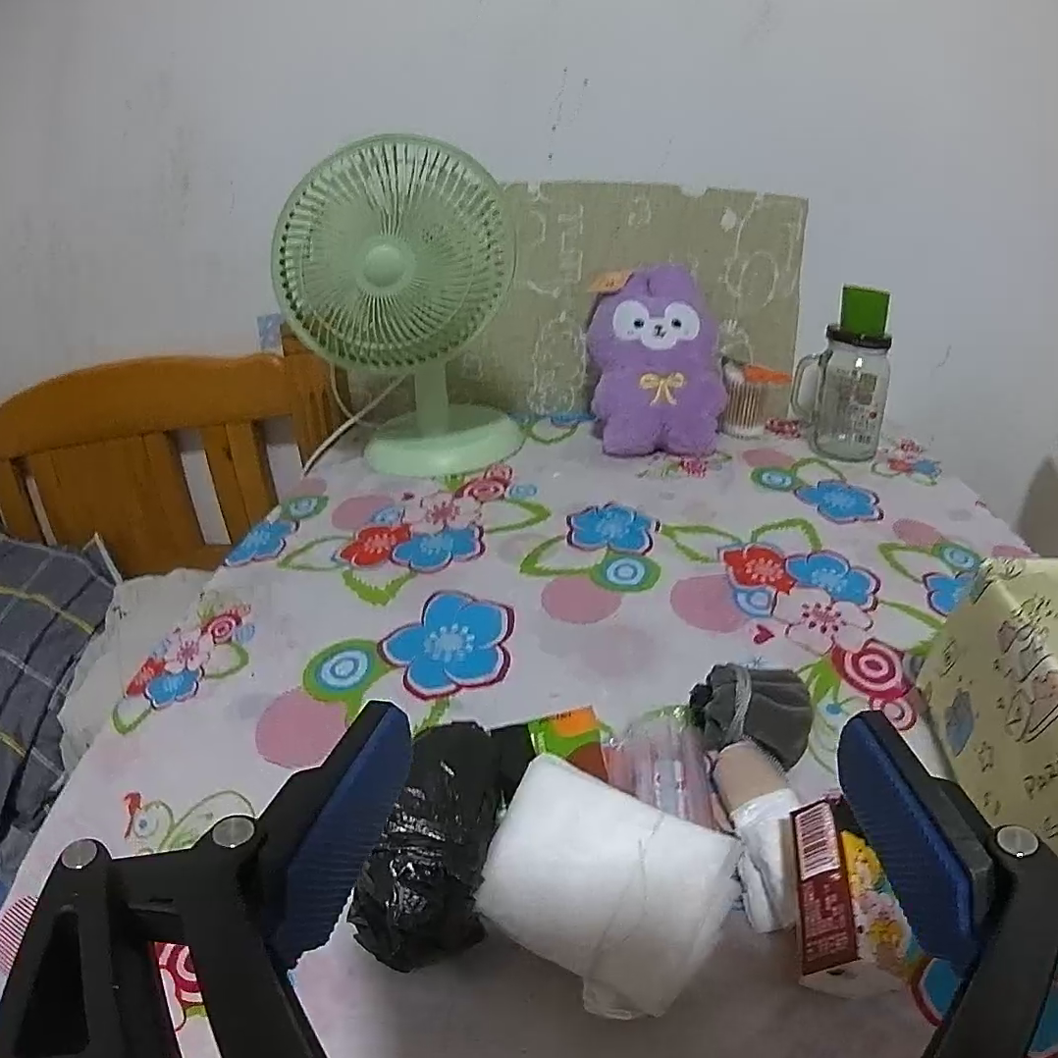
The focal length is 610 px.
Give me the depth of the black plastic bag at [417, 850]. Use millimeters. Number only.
183
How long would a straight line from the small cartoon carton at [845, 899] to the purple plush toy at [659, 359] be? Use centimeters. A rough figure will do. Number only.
52
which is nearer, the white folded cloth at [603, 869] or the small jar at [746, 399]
white folded cloth
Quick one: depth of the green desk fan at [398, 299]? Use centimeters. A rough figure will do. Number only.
44
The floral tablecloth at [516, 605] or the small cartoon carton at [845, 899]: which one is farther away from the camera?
floral tablecloth
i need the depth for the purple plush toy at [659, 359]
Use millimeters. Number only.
582
